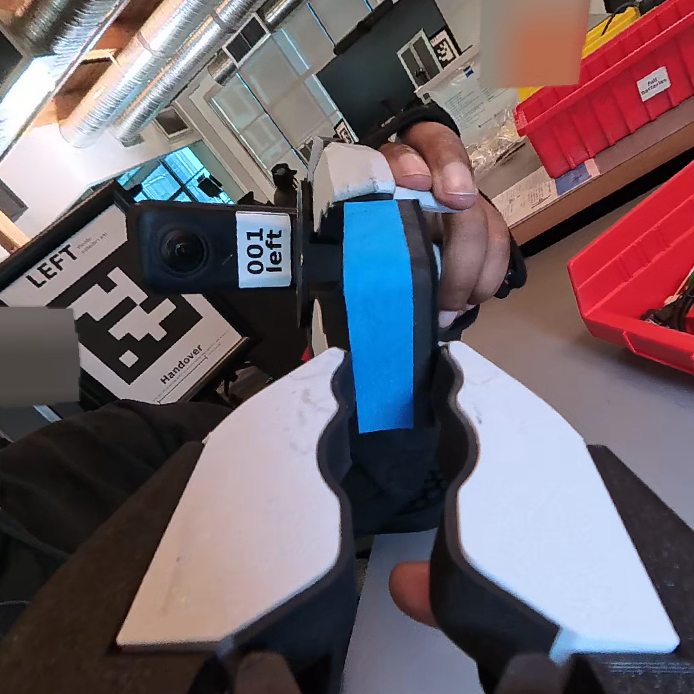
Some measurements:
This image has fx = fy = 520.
Input: depth of the point at (284, 595)
Output: 6.6 cm
Input: Length of the straight line joining the point at (284, 595) and the point at (609, 668)?
Output: 4.1 cm
Input: Which has the larger distance to the camera, the point at (468, 182) or the point at (244, 435)?
Output: the point at (468, 182)
Input: Looking at this photo, would you say the point at (383, 365) is nearer to the camera than the point at (652, 4)?
Output: yes
